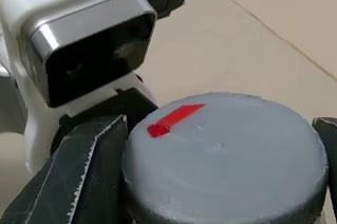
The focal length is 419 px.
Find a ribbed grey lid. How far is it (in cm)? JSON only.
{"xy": [226, 166], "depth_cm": 9.1}
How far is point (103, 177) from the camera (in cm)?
7.9
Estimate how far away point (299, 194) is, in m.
0.08
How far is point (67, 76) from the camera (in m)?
0.14
